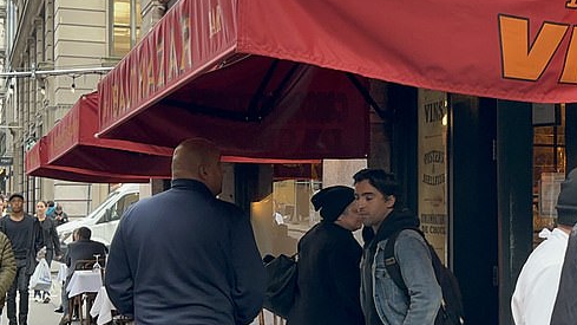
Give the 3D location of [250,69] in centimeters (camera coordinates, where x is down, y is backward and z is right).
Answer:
(-64, -602, -25)

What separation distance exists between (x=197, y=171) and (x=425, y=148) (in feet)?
9.05

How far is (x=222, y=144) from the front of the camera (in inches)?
269

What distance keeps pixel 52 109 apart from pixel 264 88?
23.6 meters

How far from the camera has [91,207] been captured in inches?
1215

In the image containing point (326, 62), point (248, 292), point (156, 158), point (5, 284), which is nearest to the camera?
point (326, 62)

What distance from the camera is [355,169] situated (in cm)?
770

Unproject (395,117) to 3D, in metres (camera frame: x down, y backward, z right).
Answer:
(-0.37, -7.01, 0.88)

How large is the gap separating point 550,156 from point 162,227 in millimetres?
2800

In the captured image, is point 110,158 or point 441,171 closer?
point 441,171

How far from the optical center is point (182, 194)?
4.50 metres

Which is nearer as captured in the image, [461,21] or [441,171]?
[461,21]

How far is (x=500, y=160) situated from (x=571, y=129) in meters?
0.69

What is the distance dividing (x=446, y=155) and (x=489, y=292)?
1.06m

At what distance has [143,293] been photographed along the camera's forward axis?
4.39m

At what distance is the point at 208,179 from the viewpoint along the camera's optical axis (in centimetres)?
461

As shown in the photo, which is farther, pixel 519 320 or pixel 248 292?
pixel 248 292

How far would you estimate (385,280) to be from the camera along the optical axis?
4700mm

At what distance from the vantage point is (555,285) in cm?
315

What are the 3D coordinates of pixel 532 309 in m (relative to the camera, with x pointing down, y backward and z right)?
(0.56, -3.21, 0.93)

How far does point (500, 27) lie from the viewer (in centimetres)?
338

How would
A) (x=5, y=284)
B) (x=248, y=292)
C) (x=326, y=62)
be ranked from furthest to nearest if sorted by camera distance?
1. (x=5, y=284)
2. (x=248, y=292)
3. (x=326, y=62)

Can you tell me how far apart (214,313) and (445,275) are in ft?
4.46
